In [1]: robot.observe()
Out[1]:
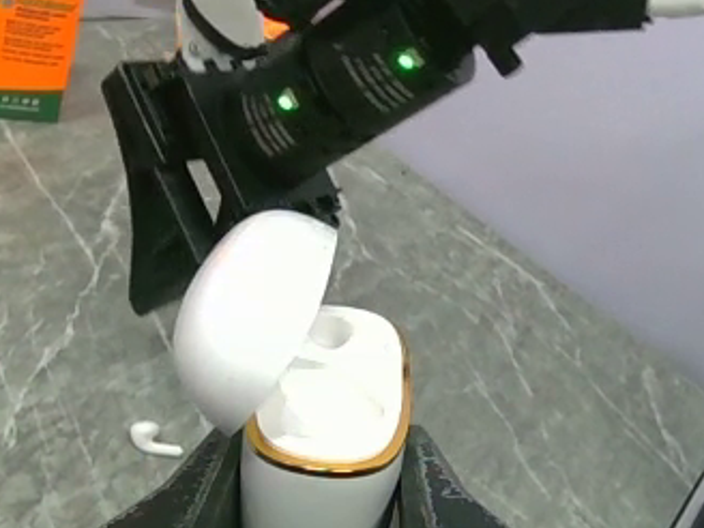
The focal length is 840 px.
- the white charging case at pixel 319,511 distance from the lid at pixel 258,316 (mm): 27
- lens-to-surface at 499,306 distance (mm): 740
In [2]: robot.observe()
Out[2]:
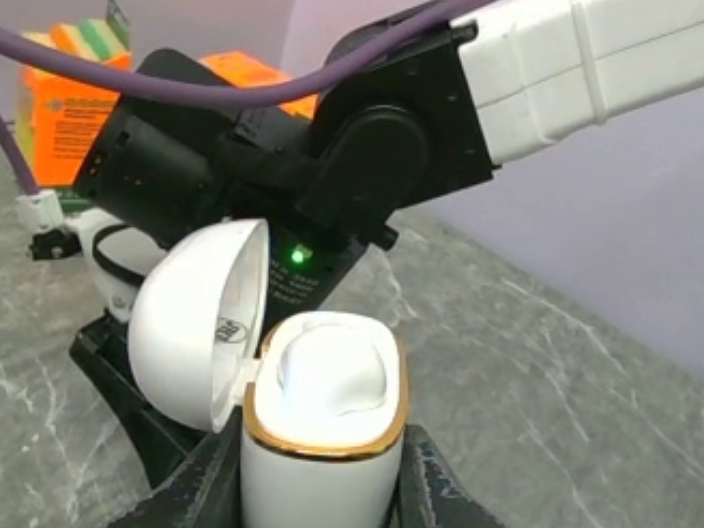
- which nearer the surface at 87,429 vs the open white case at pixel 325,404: open white case at pixel 325,404
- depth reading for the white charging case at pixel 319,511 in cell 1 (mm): 109
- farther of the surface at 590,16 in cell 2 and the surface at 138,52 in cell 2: surface at 138,52 in cell 2
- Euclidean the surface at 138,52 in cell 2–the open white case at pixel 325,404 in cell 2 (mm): 851
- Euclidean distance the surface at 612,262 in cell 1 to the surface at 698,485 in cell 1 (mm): 259
